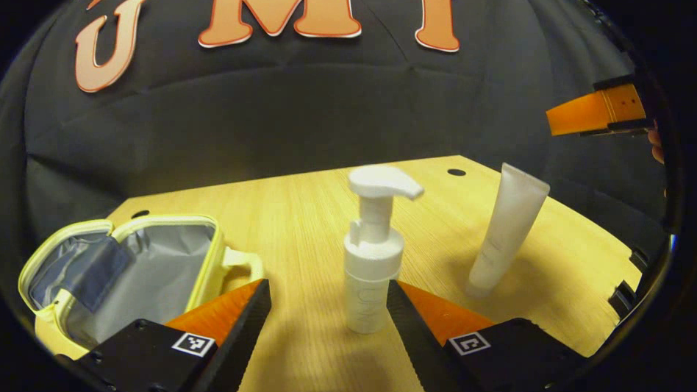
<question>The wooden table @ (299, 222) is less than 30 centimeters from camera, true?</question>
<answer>No.</answer>
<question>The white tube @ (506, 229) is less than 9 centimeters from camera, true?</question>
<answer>No.</answer>
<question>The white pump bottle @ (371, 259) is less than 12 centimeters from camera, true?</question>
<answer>No.</answer>
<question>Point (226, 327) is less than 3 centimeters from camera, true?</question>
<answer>No.</answer>
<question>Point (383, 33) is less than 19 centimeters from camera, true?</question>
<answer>No.</answer>
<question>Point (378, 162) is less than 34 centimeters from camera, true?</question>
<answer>No.</answer>
